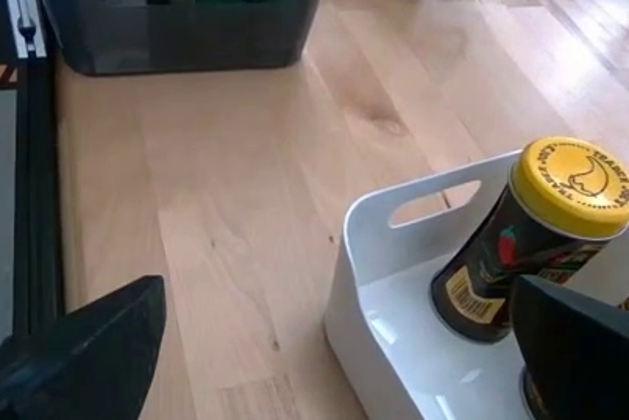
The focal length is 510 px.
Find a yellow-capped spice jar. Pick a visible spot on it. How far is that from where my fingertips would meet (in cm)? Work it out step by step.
Where the fingertips would meet: pixel (341, 302), depth ~ 10.9 cm
Yellow-capped spice jar: pixel (567, 203), depth ~ 19.0 cm
Ahead = object depth - fingertip depth = 19.0 - 10.9 = 8.1 cm
Right of the fingertips ~ 9.3 cm
Down from the fingertips ~ -2.3 cm
Total distance = sqrt(ahead**2 + right**2 + down**2) = sqrt(8.1**2 + 9.3**2 + (-2.3)**2) = 12.5 cm
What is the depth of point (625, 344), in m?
0.078
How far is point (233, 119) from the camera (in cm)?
35.6
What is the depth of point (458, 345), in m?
0.268
